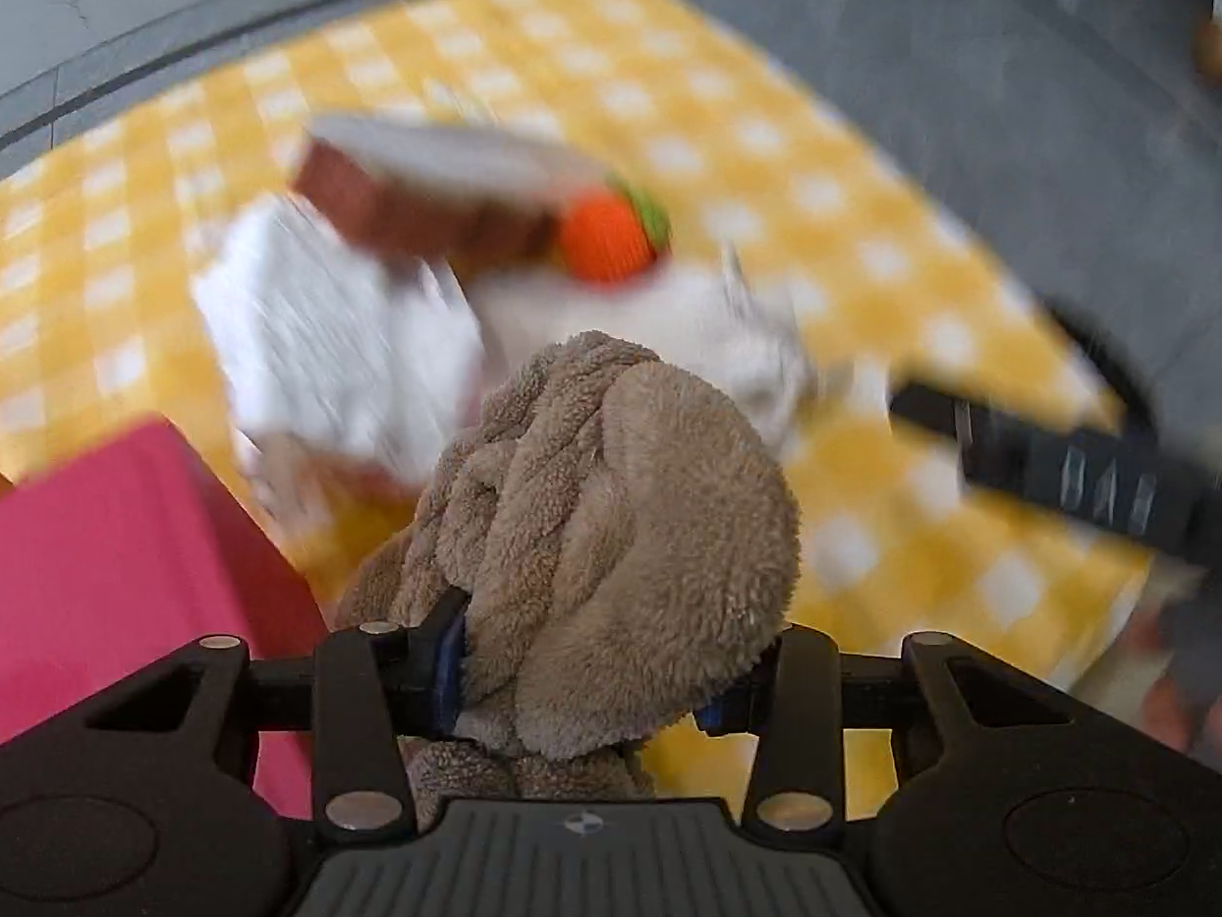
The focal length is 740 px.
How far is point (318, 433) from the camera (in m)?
0.202
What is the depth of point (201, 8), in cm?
119.3
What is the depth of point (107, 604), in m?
0.135
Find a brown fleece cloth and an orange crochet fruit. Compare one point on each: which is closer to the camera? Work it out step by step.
Brown fleece cloth: pixel (614, 518), depth ≈ 10.7 cm
Orange crochet fruit: pixel (614, 234), depth ≈ 30.0 cm
Comparison: 10.7 < 30.0
Closer: brown fleece cloth
